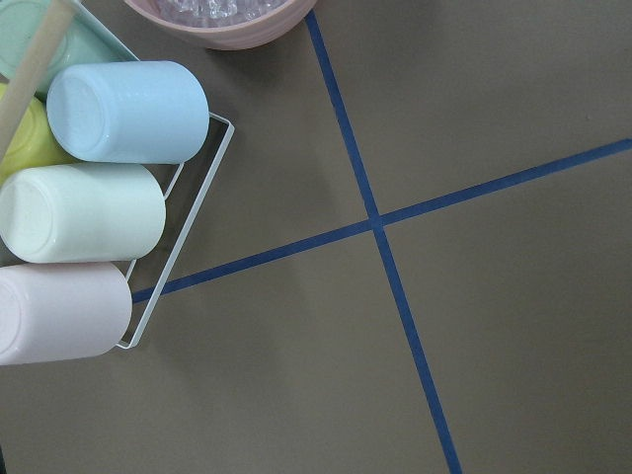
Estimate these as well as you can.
**What's the z-distance of point <614, 301> from the camera (mm)?**
393 mm.

**How far do you reckon point <158, 344> is from point <474, 239> (mm)?**
303 mm.

**How far away from the viewer does point <474, 239> sit (mm)?**
407 mm.

